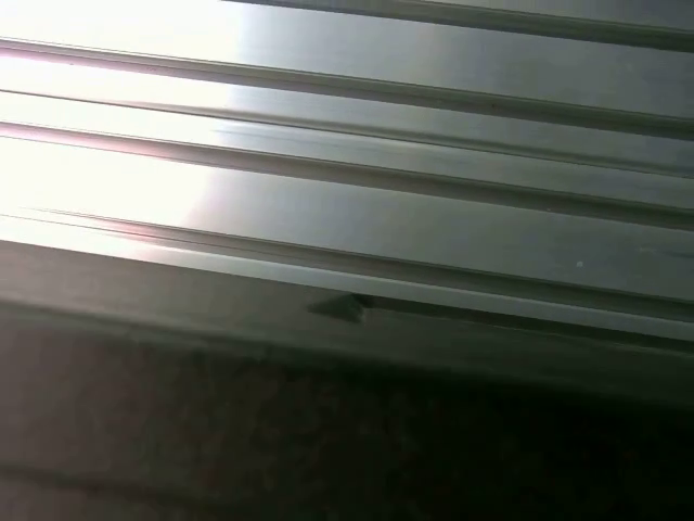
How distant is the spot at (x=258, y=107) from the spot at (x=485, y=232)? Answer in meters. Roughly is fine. 0.12m
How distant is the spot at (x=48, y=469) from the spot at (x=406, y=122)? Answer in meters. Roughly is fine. 0.22m
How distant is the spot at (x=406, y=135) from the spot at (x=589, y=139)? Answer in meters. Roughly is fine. 0.08m
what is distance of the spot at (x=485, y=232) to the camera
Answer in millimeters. 198mm
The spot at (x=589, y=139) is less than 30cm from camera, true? yes
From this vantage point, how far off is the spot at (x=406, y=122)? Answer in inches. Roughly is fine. 8in
